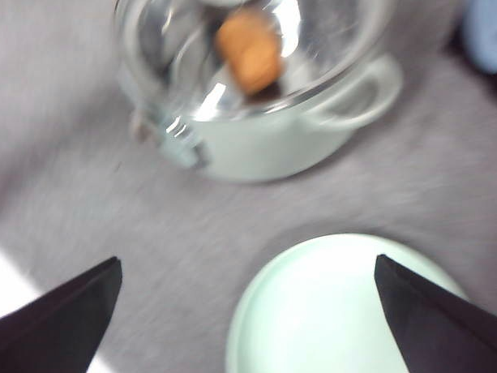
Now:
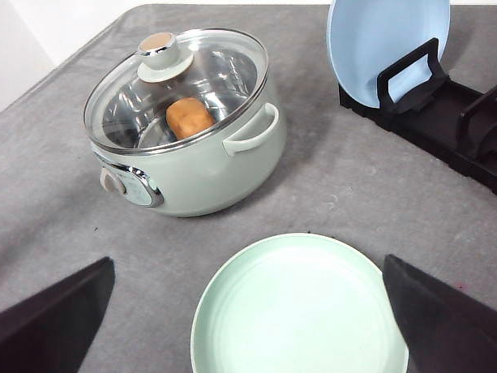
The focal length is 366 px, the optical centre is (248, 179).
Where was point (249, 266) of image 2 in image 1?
[303, 263]
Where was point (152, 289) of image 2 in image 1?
[183, 260]
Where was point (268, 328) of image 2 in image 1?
[320, 344]
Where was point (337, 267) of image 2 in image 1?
hidden
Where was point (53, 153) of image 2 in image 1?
[62, 49]
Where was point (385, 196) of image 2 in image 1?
[483, 200]
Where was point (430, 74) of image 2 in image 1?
out of view
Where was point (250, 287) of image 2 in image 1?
[302, 289]
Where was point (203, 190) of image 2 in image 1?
[261, 164]
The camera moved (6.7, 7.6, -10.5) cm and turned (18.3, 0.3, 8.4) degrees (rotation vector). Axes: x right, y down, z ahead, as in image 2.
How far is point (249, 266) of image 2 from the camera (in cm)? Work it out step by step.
Match in image 1: (303, 263)
Lens distortion: small
Without the rotation = (303, 263) rotated by (-18.3, -0.3, -8.4) degrees = (331, 389)
Shift in y = 389 - 266 = 123 px
Pixels from centre = 389 - 179 = 210 px
Depth = (focal length × move down - pixels from centre × move ahead) / shift = (366 × 7.6 - 210 × (-10.5)) / 123 = (2781.6 - (-2205)) / 123 = 4986.6 / 123 = 40.5 cm
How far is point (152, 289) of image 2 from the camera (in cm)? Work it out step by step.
Match in image 1: (183, 260)
Lens distortion: small
Without the rotation = (183, 260) rotated by (-18.3, -0.3, -8.4) degrees = (195, 407)
Shift in y = 407 - 289 = 118 px
Pixels from centre = 407 - 179 = 228 px
Depth = (focal length × move down - pixels from centre × move ahead) / shift = (366 × 7.6 - 228 × (-10.5)) / 118 = (2781.6 - (-2394)) / 118 = 5175.6 / 118 = 43.9 cm
